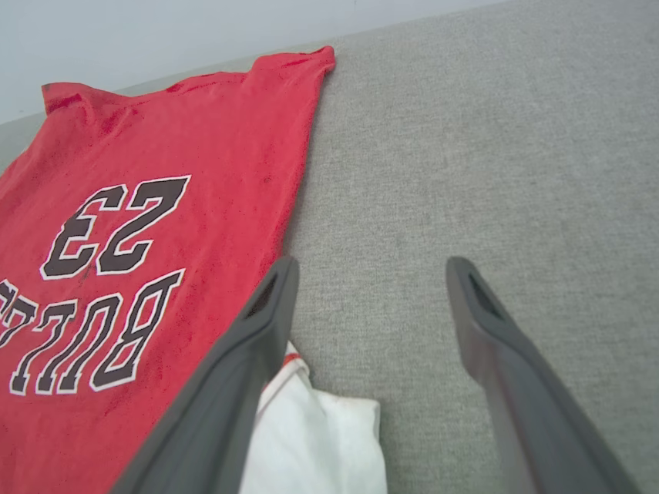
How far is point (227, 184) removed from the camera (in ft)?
0.88

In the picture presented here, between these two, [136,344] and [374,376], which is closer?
[374,376]

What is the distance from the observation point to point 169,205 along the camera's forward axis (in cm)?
27.5

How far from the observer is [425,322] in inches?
6.82

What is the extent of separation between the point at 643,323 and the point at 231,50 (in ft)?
2.09

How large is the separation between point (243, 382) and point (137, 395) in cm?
15.7

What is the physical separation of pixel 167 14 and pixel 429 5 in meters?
0.38

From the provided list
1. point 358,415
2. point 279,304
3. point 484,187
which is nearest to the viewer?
point 279,304

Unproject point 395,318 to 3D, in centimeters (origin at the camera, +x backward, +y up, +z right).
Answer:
(-17.8, -3.4, 3.2)

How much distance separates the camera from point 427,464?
0.482ft

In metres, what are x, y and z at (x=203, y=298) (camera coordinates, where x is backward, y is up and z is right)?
(-0.217, -0.029, -0.070)

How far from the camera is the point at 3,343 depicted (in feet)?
0.82

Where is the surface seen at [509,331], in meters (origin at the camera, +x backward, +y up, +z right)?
(-0.076, -0.018, 0.038)

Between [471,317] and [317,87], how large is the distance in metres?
0.28

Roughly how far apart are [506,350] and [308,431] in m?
0.11

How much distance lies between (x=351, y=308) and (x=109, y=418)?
0.14 metres

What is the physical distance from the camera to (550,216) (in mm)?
183

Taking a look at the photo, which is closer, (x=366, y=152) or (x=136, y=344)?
(x=136, y=344)

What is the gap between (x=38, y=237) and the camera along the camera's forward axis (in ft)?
0.99

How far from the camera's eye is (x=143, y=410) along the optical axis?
0.20 meters

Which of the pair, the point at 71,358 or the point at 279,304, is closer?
the point at 279,304

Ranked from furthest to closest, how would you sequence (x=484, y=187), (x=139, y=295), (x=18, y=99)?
(x=18, y=99) → (x=139, y=295) → (x=484, y=187)

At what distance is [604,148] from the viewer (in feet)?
0.65
